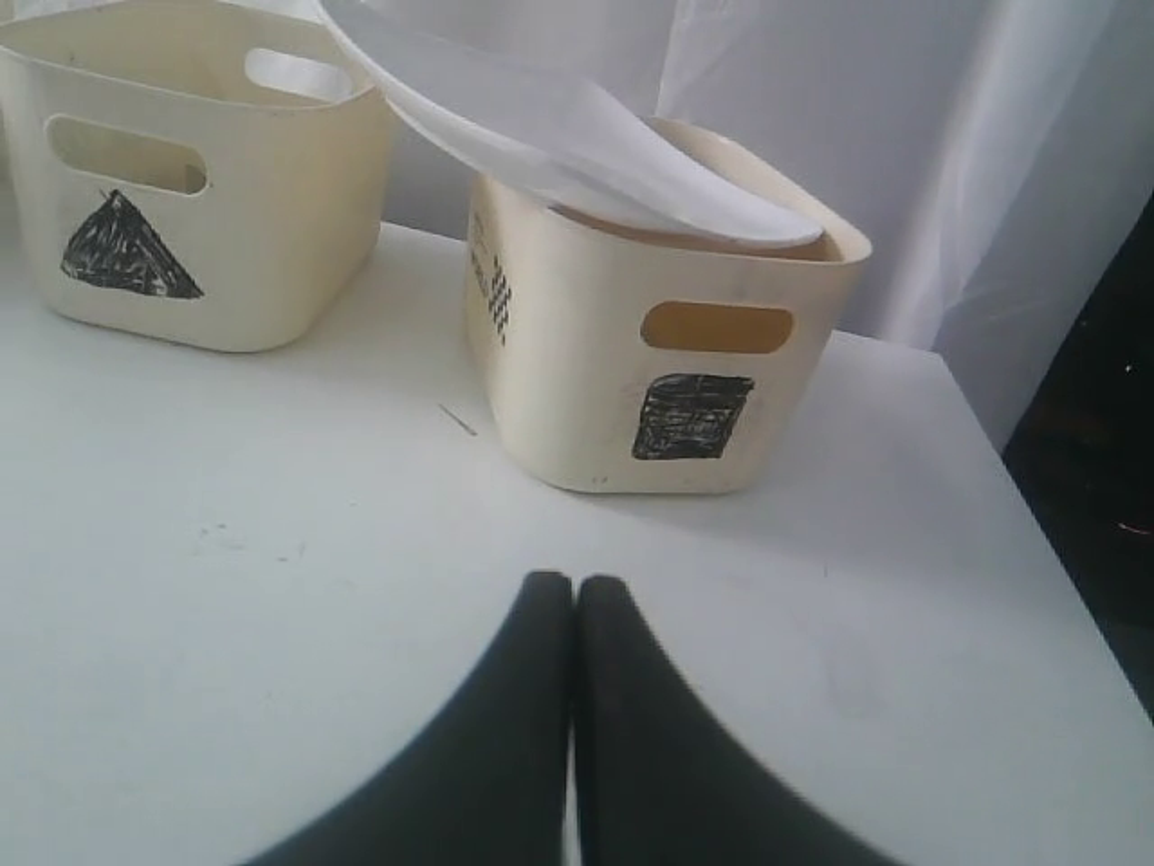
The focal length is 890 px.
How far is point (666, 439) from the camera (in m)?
0.43
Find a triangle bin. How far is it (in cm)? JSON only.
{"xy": [190, 170], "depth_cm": 46.1}
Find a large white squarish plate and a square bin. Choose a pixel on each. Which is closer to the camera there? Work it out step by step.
Large white squarish plate: at (540, 119), depth ≈ 52.7 cm
Square bin: at (657, 343), depth ≈ 40.5 cm
Comparison: 40.5 < 52.7
Closer to the camera: square bin
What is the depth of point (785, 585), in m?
0.43
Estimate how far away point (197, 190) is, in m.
0.46
